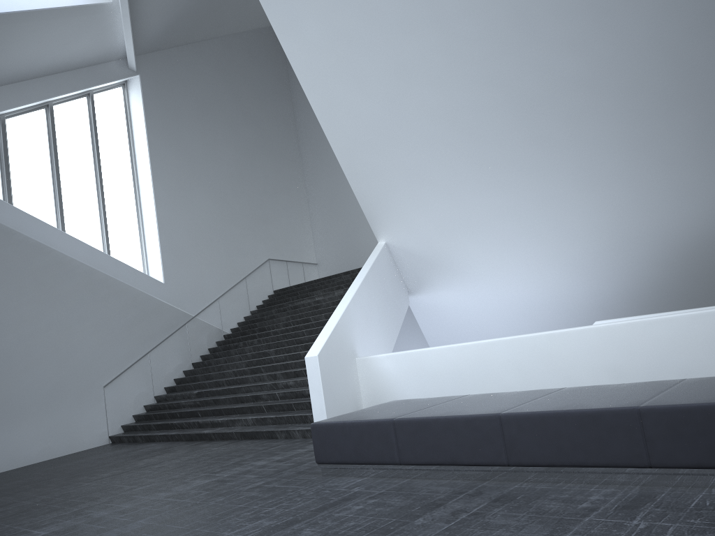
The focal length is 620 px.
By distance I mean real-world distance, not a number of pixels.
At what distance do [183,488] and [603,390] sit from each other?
15.6 feet

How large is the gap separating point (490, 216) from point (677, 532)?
9.47m

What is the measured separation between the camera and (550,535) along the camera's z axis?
12.4 feet

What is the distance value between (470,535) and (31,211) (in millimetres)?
13115

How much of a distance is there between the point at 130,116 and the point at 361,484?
1434cm

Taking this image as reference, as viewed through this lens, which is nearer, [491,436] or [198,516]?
[491,436]

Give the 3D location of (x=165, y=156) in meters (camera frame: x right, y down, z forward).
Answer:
(-5.40, -3.14, 17.43)

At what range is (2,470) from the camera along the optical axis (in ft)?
38.0

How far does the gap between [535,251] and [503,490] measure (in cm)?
858

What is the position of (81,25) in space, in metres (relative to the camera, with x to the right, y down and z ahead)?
(-6.14, -5.40, 13.77)

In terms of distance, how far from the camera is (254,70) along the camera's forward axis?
22.8m

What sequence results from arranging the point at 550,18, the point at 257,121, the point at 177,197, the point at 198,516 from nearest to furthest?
1. the point at 198,516
2. the point at 550,18
3. the point at 177,197
4. the point at 257,121

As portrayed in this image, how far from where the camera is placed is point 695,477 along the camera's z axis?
4.28 m

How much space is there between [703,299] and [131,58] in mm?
14600

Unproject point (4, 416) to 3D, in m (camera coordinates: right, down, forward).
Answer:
(-6.74, 2.83, 11.83)

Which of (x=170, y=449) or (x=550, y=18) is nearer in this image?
(x=550, y=18)

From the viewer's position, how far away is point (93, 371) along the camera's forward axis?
13.8 meters

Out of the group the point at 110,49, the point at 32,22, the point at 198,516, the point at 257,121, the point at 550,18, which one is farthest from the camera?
the point at 257,121

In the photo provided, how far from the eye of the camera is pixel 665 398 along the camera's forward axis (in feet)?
15.3

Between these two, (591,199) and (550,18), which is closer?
(550,18)

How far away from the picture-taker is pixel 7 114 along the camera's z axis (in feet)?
45.0

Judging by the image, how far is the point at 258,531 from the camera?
4879mm

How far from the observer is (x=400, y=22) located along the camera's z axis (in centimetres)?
968
